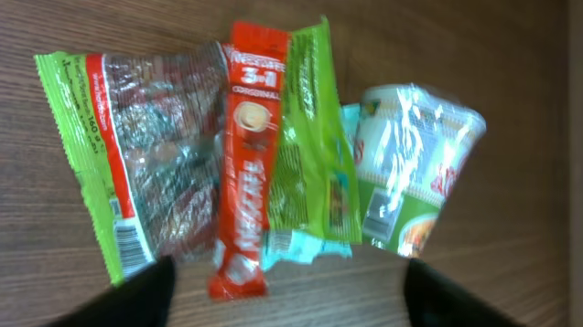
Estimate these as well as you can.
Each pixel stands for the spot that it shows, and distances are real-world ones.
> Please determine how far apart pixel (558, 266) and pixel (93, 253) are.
64.0 cm
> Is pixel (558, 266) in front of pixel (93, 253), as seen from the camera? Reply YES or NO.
NO
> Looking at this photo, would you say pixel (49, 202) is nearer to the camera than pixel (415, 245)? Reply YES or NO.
YES
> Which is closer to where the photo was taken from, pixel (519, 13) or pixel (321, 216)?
pixel (321, 216)
